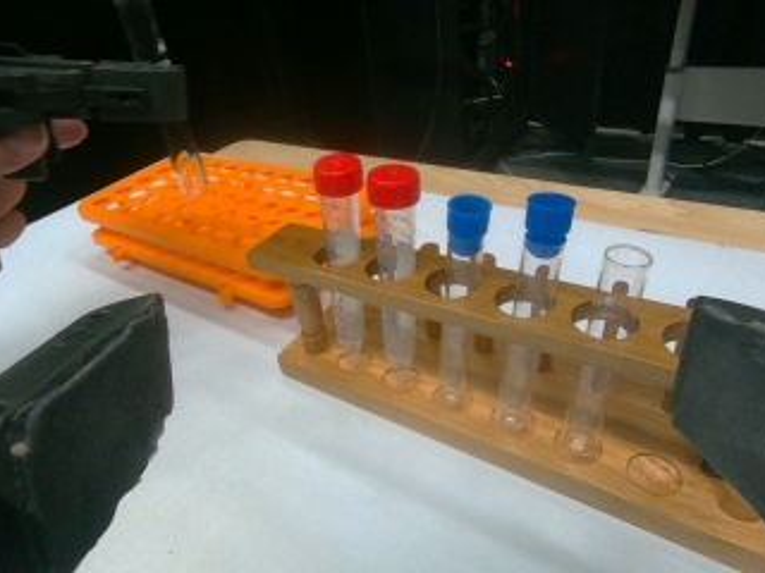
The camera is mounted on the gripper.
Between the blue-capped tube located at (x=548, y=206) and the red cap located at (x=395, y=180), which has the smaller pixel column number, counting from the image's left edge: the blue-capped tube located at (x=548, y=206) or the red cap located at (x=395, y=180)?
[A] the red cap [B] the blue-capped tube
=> A
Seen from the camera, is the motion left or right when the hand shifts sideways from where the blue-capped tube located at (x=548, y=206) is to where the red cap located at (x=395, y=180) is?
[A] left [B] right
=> A
